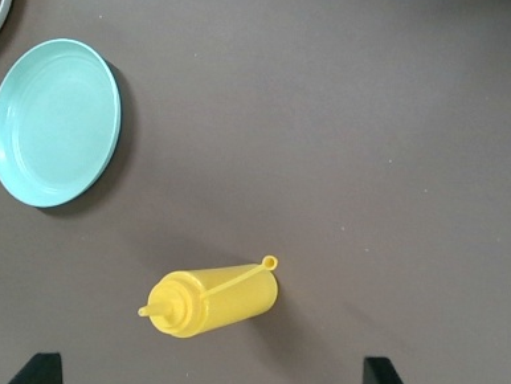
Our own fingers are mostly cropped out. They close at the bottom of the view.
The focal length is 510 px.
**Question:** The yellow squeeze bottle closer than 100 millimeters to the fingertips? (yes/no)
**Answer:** No.

